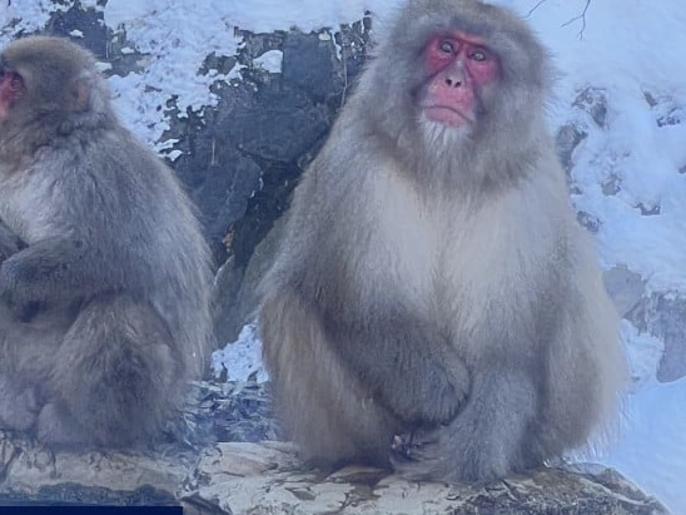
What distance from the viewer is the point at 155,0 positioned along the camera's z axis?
612cm

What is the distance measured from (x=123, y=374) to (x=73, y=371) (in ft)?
0.43

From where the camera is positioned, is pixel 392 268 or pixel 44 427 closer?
pixel 392 268

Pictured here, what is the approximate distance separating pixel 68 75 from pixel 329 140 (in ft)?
2.92

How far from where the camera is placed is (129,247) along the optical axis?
14.4ft

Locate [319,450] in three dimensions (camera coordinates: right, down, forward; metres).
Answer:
(-0.05, 0.45, 3.95)

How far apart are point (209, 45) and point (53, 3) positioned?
723 millimetres

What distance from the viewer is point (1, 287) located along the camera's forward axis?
4.31m

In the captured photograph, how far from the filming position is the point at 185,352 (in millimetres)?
4555

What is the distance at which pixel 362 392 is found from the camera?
12.6 feet

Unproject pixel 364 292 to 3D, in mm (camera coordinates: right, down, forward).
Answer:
(48, 77, 3738)

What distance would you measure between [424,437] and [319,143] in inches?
82.1

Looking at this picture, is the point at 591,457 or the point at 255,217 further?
the point at 255,217

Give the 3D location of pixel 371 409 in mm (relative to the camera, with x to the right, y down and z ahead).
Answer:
(63, 343, 3853)

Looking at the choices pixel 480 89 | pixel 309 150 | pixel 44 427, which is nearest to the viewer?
pixel 480 89

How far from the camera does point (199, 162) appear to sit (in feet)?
18.9

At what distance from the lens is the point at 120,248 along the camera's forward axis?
14.4ft

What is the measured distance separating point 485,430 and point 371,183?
60cm

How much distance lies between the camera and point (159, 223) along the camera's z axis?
14.7 feet

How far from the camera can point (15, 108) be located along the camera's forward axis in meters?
4.43

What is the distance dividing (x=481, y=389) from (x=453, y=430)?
0.11 m

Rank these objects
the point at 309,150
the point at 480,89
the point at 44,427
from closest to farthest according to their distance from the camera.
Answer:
the point at 480,89 → the point at 44,427 → the point at 309,150

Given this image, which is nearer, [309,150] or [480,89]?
[480,89]
